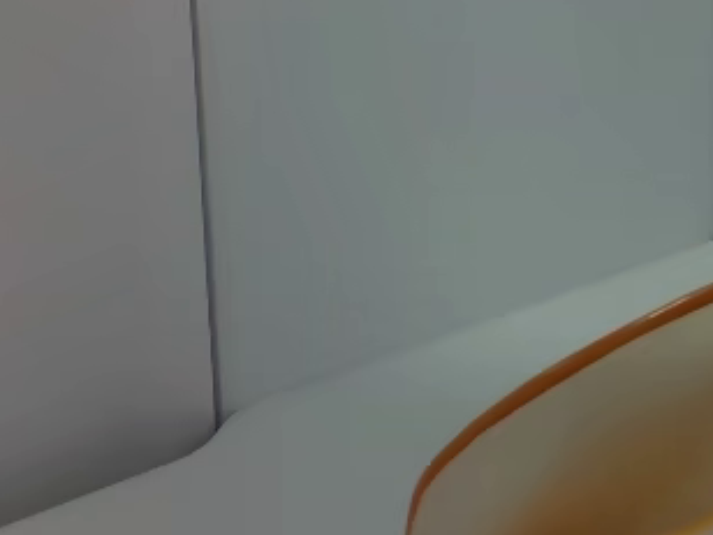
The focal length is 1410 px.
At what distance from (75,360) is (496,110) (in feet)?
0.82

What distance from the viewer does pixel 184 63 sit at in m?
0.56

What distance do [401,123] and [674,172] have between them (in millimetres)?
249

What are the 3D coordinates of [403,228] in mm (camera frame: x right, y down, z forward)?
(22, -18, 645)

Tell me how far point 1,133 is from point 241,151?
10.8cm

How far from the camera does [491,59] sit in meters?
0.67

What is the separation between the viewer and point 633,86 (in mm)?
775

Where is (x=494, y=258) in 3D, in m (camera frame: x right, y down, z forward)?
(0.069, -0.005, 0.703)

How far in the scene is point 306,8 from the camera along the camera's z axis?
59.6 centimetres

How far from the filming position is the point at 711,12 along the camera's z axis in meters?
0.82

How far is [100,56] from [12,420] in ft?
0.46

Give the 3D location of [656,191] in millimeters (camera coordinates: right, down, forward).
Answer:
(173, -44, 806)

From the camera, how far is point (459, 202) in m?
0.67

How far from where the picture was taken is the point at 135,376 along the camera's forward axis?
0.57m

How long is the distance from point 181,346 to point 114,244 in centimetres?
5.7

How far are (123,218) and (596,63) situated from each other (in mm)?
305

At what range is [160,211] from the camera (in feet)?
1.85

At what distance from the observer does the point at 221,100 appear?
1.878ft
